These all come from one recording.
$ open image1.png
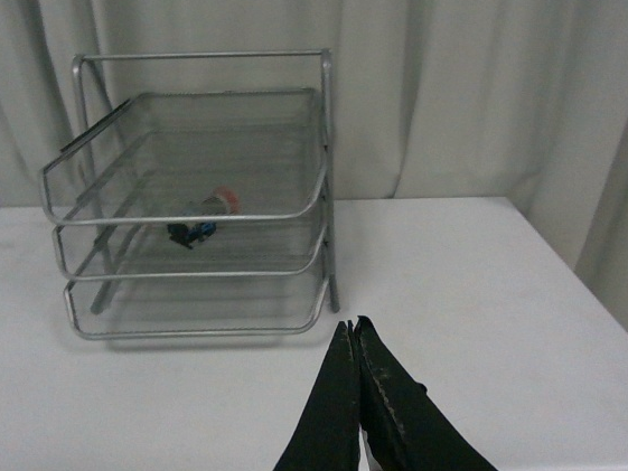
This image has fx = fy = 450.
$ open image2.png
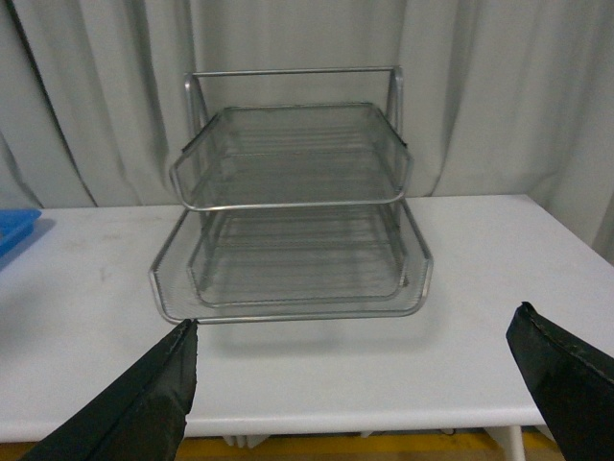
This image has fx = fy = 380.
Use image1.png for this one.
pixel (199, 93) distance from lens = 0.61 metres
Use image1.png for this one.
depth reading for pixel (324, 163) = 0.43 metres
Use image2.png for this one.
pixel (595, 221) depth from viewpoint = 0.68 metres
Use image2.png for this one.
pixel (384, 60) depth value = 0.61 metres
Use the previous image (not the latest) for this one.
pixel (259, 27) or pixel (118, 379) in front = pixel (118, 379)
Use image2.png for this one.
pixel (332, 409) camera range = 0.37 metres
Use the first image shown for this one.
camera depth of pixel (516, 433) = 0.39 metres
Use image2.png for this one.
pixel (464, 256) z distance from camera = 0.59 metres
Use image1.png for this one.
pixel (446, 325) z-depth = 0.51 metres
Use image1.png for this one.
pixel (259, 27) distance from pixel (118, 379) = 0.45 metres
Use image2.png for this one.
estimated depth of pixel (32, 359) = 0.44 metres
